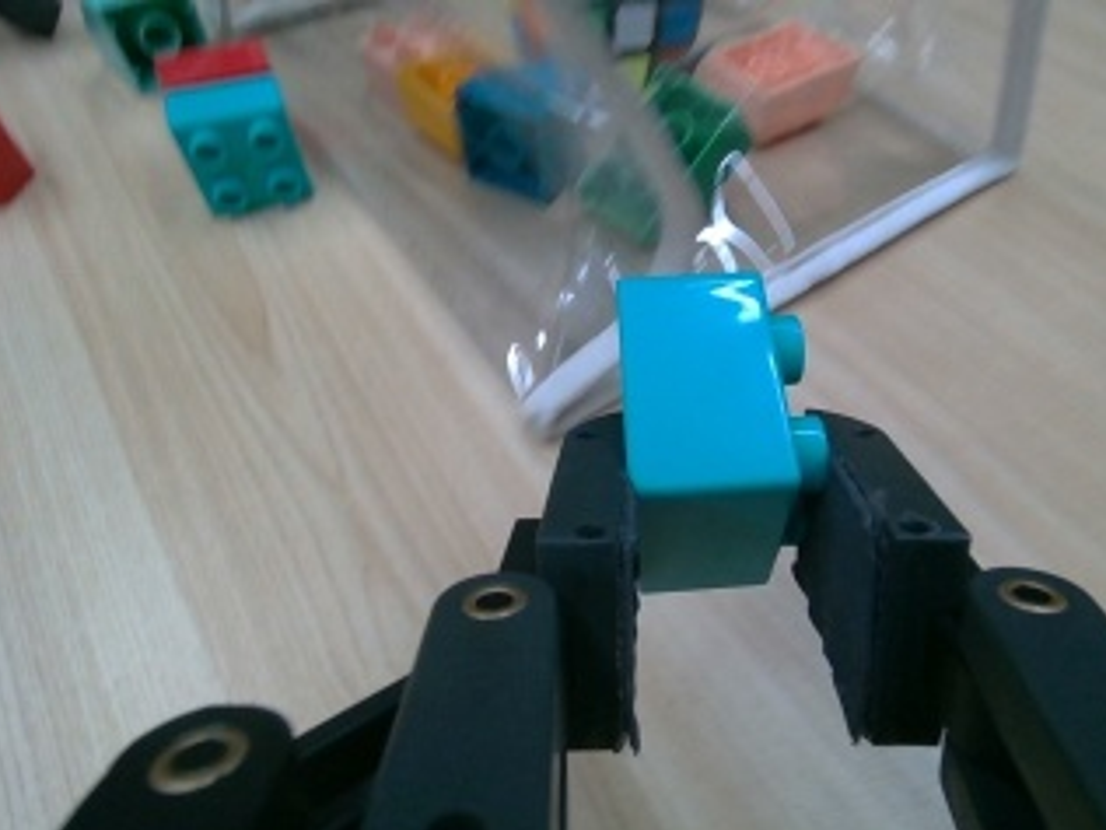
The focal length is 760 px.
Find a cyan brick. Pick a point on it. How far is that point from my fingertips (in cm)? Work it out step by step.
Where the fingertips would meet: pixel (717, 465), depth ~ 11.2 cm
Cyan brick: pixel (705, 422), depth ~ 8.9 cm
Ahead = object depth - fingertip depth = 8.9 - 11.2 = -2.3 cm
Right of the fingertips ~ -0.3 cm
Down from the fingertips ~ -0.6 cm
Distance = sqrt(ahead**2 + right**2 + down**2) = sqrt((-2.3)**2 + (-0.3)**2 + (-0.6)**2) = 2.4 cm
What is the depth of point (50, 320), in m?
0.208
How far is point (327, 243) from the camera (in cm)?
23.2
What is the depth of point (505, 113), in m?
0.225
